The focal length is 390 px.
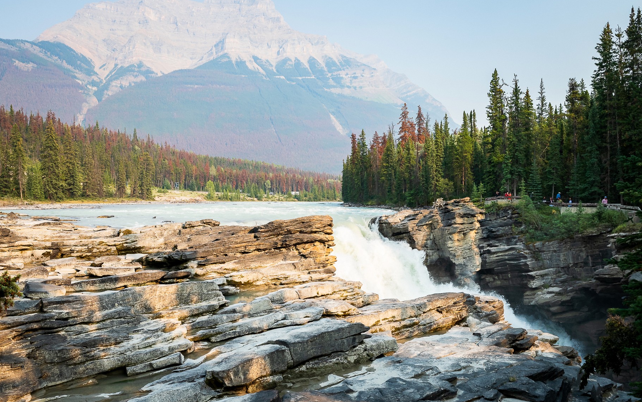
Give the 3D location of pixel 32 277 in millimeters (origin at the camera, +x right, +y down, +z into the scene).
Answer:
(-12115, 3224, 16086)

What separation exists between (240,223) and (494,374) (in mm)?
35397

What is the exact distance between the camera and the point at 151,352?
12.3 meters

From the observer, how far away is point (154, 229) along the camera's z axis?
25.8 m

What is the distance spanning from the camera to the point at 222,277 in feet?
66.6

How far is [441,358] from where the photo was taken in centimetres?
1464

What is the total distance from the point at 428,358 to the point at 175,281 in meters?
12.2

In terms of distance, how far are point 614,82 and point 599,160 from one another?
8.38 m

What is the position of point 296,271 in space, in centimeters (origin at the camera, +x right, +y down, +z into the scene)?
(-145, 426, 2338)

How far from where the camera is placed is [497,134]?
6241cm

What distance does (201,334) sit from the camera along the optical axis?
46.4 ft

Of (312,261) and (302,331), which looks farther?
(312,261)

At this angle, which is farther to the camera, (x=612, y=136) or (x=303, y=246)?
(x=612, y=136)

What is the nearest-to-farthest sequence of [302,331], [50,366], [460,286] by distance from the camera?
[50,366], [302,331], [460,286]

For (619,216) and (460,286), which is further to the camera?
(460,286)

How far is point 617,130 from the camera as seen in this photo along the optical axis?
4197cm

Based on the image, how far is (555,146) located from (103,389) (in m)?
58.6

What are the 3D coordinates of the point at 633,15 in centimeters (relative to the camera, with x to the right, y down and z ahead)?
(3081, -1833, 4014)

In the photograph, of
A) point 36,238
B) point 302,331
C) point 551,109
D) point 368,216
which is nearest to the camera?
point 302,331

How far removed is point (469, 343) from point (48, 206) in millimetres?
85693

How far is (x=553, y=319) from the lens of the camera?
120ft

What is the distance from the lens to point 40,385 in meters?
10.7

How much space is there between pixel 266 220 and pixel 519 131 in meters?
40.1
